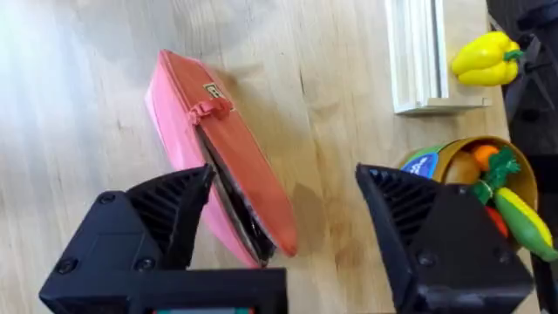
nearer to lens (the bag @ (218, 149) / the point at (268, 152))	the bag @ (218, 149)
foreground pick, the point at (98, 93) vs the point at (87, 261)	the point at (87, 261)
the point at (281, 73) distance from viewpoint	38.8 centimetres
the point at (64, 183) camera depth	32.1 centimetres
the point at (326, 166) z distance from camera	40.0 centimetres
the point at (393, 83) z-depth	43.2 centimetres
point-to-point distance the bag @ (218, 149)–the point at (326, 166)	16.9 centimetres
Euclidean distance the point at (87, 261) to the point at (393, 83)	41.0 centimetres
